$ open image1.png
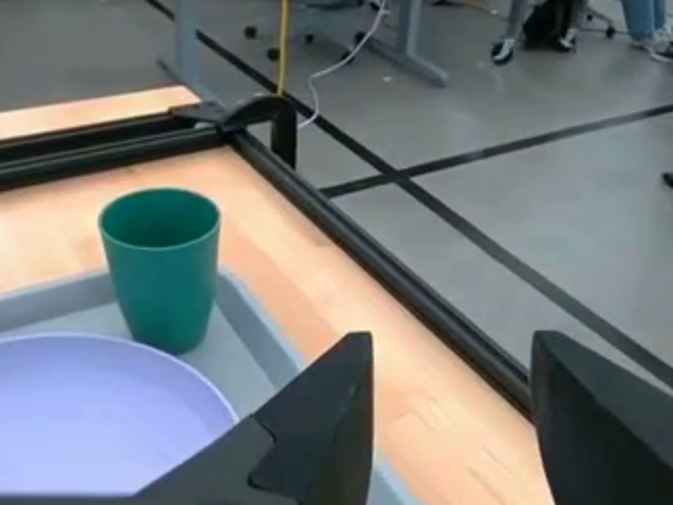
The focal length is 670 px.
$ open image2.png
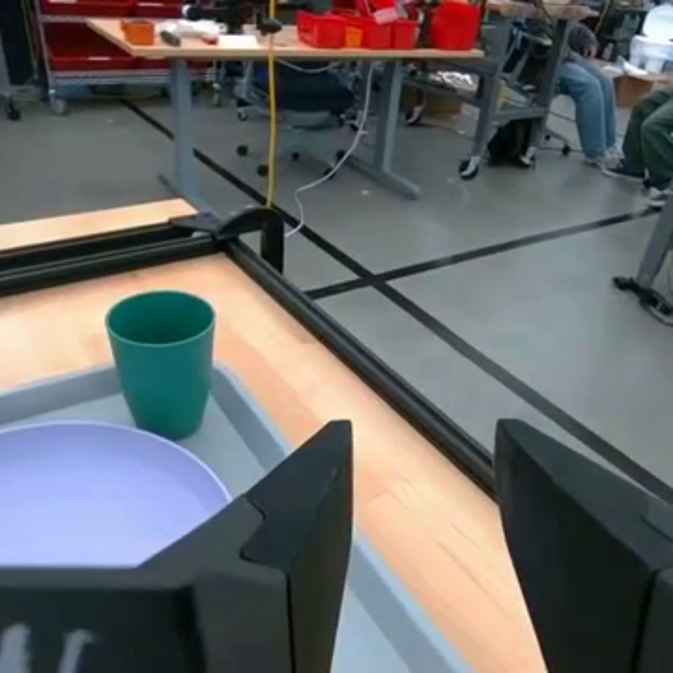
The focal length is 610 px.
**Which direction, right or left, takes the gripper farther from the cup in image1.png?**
right

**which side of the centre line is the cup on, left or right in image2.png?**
left

